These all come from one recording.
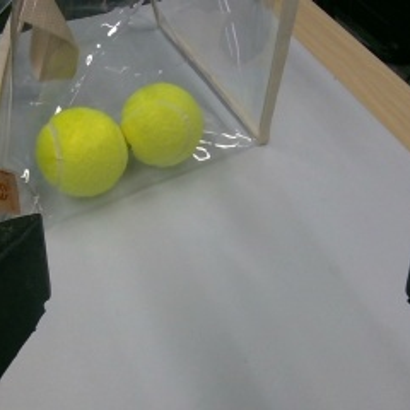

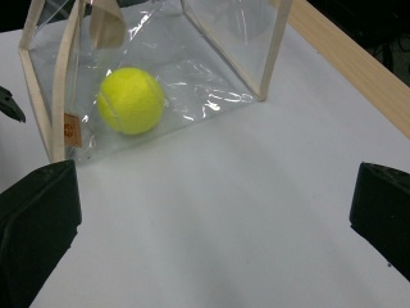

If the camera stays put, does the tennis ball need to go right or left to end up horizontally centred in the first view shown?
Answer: right
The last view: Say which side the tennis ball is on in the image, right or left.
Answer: left
